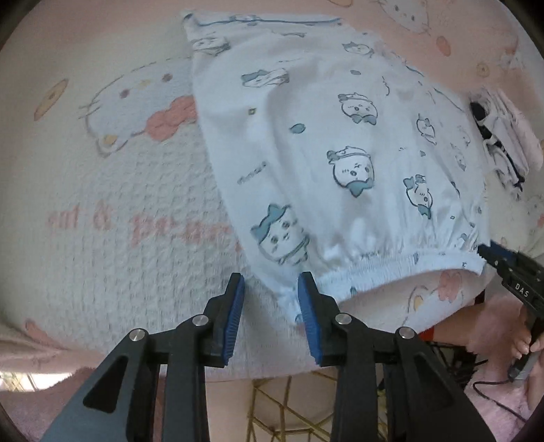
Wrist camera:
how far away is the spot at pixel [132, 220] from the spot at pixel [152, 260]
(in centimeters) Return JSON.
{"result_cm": 2.9}
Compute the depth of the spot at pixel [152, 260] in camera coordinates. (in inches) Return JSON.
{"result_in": 4.3}
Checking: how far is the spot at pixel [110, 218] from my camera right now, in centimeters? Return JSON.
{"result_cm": 10.8}
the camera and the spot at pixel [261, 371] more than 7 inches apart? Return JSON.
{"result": false}
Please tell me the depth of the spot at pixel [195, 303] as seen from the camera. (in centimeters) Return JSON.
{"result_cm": 10.8}
